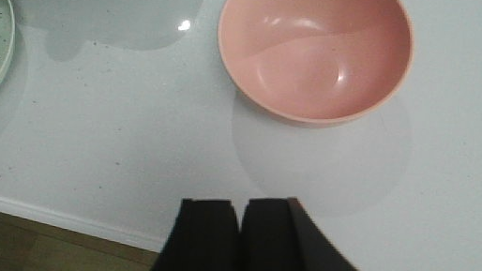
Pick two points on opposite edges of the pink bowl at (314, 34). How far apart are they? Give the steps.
Physical size ≈ 13.2 cm
Edge pixels: (218, 39), (412, 39)
Size in pixels = 412 − 218 = 194 px
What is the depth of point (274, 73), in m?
0.36
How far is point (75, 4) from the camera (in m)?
0.40
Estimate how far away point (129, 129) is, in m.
0.35
